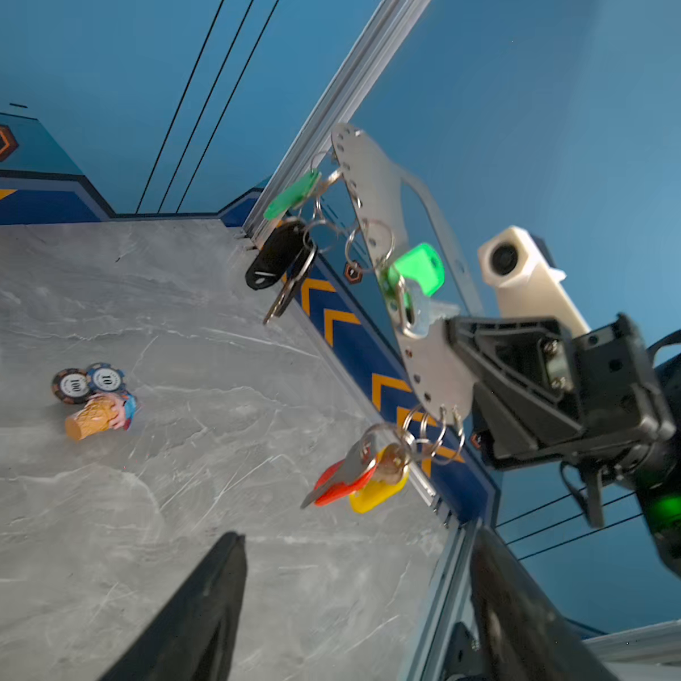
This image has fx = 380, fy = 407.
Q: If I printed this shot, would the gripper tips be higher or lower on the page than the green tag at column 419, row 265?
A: In the shot, the gripper tips appear lower than the green tag at column 419, row 265.
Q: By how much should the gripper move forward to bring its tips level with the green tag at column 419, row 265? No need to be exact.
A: Roughly 5 inches ahead of the tips.
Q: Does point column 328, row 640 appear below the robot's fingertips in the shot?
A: Yes.
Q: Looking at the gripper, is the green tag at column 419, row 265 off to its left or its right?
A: Right for the green tag at column 419, row 265.
